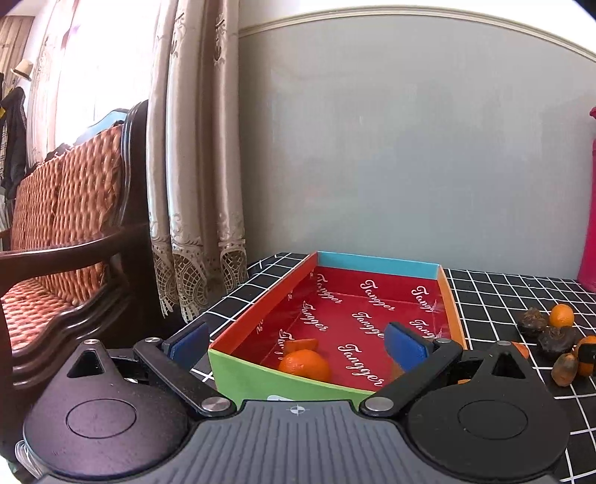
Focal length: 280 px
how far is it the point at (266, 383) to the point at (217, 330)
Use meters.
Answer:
I'd say 0.162 m.
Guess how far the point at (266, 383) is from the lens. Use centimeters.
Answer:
Roughly 15.3 cm from the viewpoint.
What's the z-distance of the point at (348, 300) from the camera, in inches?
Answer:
It's 14.3 in away.
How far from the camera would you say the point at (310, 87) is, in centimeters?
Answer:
Roughly 51.3 cm.
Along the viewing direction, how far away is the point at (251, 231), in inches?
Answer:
Maybe 25.7 in.
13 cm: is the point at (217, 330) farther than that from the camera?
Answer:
yes
